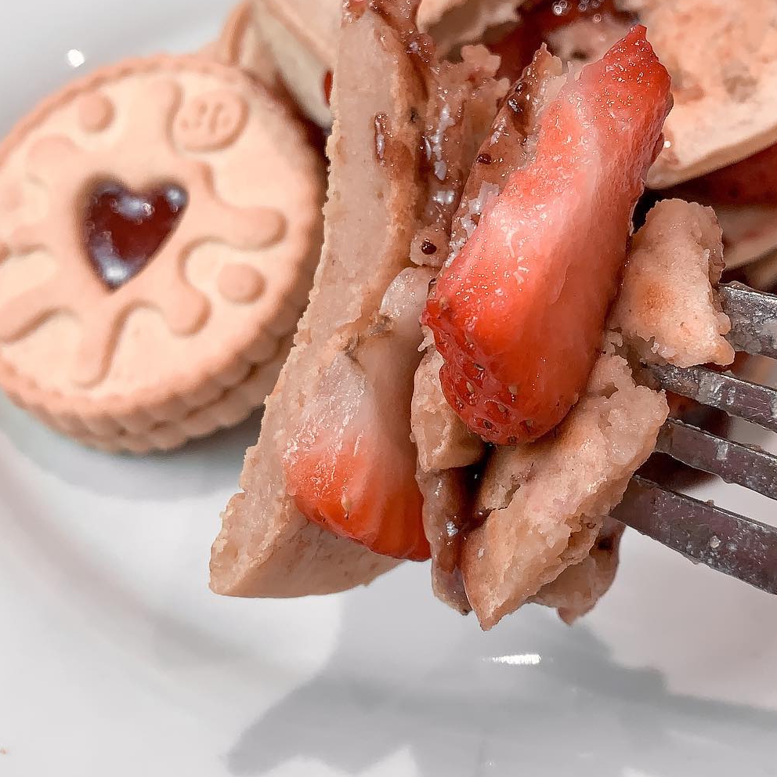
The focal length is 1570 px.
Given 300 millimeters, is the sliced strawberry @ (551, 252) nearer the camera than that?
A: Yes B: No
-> A: Yes
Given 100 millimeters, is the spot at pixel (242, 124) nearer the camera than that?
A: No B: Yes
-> A: No
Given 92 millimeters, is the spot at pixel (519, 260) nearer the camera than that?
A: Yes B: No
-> B: No
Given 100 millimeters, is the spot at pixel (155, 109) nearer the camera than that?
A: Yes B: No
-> B: No
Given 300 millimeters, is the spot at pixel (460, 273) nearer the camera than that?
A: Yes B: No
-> A: Yes
